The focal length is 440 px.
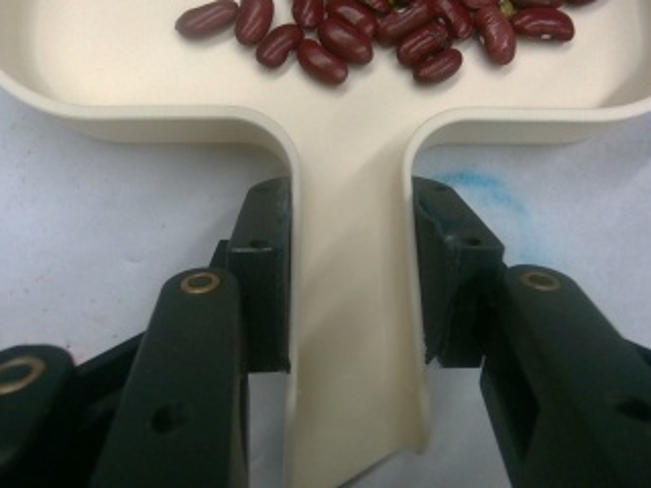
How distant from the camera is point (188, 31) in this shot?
10.9cm

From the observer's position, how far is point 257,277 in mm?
73

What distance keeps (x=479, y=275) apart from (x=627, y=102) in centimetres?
6.9

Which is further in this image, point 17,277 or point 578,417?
point 17,277

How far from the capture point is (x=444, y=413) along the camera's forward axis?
4.01 inches

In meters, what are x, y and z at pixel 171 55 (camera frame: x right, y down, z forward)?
(-0.039, -0.047, 0.111)

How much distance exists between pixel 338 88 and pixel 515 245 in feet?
0.196

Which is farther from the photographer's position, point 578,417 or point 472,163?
point 472,163

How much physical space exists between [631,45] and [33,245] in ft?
0.529

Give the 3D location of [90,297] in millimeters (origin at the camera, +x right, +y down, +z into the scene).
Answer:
(-58, 13, 109)

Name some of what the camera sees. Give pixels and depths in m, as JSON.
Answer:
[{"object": "handle", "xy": [354, 336], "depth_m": 0.097}]

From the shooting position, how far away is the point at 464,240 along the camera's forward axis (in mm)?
75

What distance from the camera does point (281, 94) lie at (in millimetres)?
109

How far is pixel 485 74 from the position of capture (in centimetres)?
11.1

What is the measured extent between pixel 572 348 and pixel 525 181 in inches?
2.71

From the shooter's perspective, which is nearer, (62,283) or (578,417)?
(578,417)

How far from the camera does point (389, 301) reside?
0.098m

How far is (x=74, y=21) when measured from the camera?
11.2 centimetres
